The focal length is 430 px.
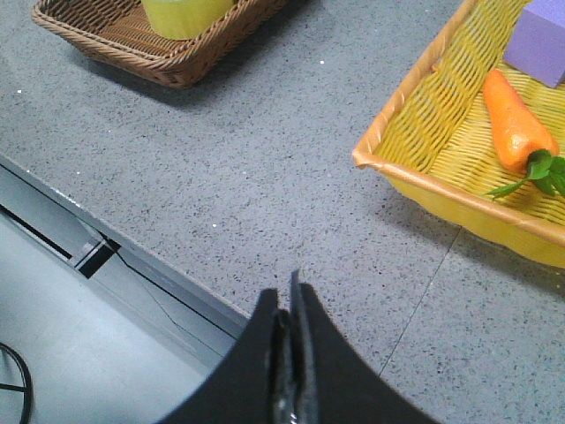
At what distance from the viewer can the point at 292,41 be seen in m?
0.530

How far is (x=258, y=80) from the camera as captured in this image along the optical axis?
493mm

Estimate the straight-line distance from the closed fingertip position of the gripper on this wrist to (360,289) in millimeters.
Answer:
223

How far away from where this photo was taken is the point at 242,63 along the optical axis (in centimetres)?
51.5

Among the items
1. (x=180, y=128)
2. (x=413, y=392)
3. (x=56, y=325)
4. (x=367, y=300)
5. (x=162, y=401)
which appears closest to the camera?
(x=413, y=392)

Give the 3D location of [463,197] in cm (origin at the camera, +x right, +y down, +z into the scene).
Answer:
(11.3, -0.3, 26.9)

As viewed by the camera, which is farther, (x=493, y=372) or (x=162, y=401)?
(x=162, y=401)

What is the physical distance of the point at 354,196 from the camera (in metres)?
0.382

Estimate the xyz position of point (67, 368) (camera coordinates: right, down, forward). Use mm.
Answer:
(-602, 474, 1245)

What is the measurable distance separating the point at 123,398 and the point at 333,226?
1.063 metres

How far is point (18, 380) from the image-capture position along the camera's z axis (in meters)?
1.238

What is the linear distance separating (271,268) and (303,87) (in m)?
0.222

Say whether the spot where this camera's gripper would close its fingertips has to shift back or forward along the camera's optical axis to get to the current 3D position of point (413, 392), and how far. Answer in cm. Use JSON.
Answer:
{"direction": "forward", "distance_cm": 16.6}

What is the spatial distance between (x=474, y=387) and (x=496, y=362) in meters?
0.023

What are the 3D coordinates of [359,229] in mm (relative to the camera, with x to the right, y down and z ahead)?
(66, 23, 361)

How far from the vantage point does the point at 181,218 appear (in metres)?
0.389

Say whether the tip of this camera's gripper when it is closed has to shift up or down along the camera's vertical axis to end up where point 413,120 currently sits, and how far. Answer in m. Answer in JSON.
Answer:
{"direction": "up", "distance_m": 0.097}

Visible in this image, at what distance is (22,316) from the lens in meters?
1.361

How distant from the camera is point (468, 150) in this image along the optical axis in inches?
14.79

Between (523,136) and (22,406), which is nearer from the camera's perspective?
(523,136)

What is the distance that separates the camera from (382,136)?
1.036 ft

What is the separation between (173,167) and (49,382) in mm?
1102

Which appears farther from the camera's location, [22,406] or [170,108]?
[22,406]

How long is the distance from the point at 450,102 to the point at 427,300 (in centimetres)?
18.3

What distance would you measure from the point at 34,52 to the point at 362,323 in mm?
550

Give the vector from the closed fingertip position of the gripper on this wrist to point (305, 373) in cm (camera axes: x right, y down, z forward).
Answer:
(0.2, -0.1, -3.8)

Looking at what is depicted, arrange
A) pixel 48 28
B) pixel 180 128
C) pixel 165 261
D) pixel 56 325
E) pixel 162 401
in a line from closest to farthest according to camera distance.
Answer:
pixel 165 261, pixel 180 128, pixel 48 28, pixel 162 401, pixel 56 325
